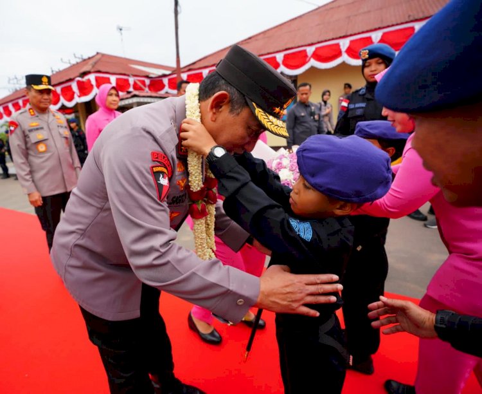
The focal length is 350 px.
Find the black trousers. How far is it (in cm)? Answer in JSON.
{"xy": [362, 295], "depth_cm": 142.9}
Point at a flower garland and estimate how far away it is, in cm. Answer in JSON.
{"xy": [198, 188], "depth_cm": 106.5}
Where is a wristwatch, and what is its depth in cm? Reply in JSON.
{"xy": [443, 323], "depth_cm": 85.5}
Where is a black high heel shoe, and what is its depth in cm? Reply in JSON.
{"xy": [204, 337], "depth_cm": 171.8}
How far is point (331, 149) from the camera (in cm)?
87.9
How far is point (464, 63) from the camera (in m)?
0.501
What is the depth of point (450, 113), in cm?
54.6
